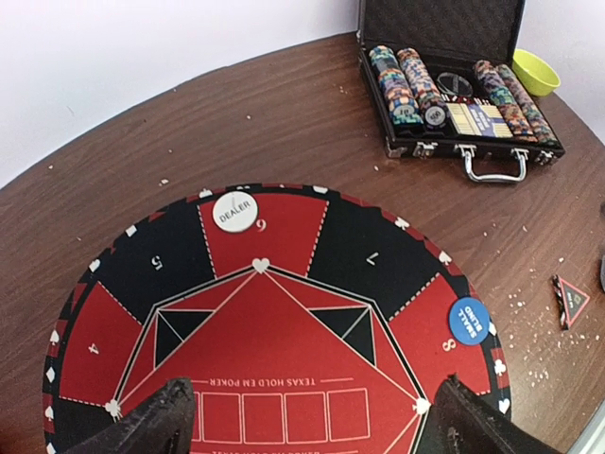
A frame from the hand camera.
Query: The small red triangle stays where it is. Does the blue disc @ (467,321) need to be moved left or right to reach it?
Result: right
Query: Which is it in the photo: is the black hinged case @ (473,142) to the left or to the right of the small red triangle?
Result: left
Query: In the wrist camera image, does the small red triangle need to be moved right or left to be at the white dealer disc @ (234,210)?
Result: left
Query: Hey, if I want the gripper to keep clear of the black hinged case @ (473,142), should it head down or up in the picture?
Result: down
